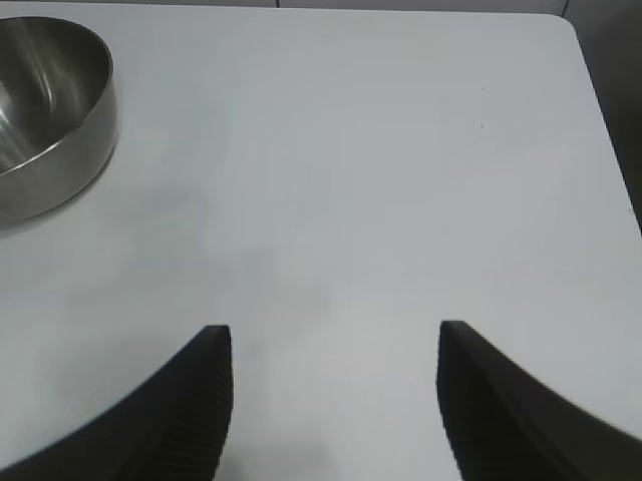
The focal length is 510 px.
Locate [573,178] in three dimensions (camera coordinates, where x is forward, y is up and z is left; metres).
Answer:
(0.442, 0.043, -0.212)

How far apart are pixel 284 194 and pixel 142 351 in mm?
167

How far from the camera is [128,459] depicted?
6.8 centimetres

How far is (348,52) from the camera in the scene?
0.573 meters

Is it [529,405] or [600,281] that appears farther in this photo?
[600,281]

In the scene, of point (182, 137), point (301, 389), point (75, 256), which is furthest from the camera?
point (182, 137)

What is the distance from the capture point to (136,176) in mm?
447

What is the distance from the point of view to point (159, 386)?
0.294ft

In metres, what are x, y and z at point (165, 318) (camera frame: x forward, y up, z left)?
(0.358, -0.062, 0.110)

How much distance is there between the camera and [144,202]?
428mm

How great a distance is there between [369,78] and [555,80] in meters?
0.190

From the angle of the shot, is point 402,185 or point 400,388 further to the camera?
point 402,185

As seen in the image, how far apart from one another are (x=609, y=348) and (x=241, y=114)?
36.6 cm

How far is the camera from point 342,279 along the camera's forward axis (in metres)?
0.378

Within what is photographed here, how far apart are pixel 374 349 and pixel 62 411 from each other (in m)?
0.197

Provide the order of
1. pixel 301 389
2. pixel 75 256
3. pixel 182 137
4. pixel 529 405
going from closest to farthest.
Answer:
1. pixel 529 405
2. pixel 301 389
3. pixel 75 256
4. pixel 182 137

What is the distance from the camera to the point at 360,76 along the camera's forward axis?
21.36 inches

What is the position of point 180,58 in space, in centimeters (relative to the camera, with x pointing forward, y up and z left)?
(56.6, 18.7, 15.8)

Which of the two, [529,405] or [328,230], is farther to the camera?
[328,230]

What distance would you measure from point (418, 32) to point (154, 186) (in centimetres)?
35.5

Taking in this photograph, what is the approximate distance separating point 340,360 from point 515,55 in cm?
40.7

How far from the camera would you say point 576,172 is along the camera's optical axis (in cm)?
44.7

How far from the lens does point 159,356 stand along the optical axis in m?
0.340
